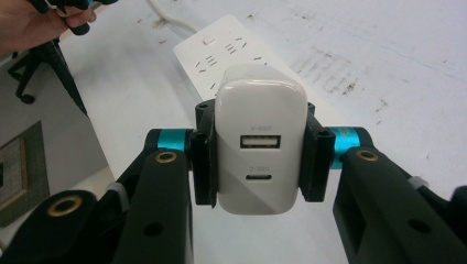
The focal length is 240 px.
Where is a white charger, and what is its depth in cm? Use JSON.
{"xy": [261, 102], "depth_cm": 8.6}
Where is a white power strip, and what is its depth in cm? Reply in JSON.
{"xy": [224, 46], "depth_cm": 26.8}
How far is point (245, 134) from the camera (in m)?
0.092
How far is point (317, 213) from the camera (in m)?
0.184
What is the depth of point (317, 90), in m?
0.239
